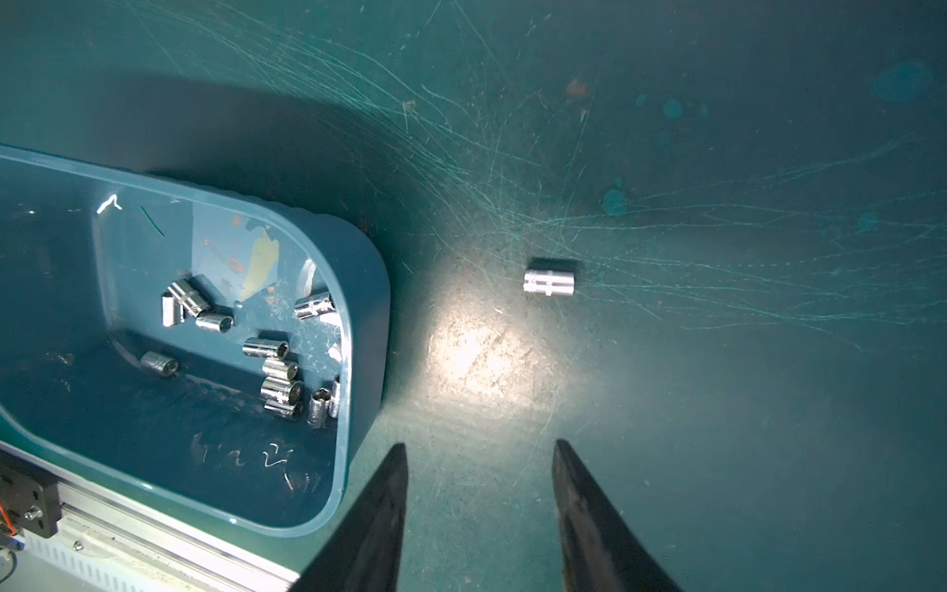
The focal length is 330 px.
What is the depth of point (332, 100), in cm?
18.5
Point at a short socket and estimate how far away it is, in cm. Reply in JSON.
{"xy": [212, 321], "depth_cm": 22.4}
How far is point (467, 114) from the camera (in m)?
0.173
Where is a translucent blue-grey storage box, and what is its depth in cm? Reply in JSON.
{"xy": [106, 233], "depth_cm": 23.3}
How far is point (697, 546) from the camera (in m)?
0.201
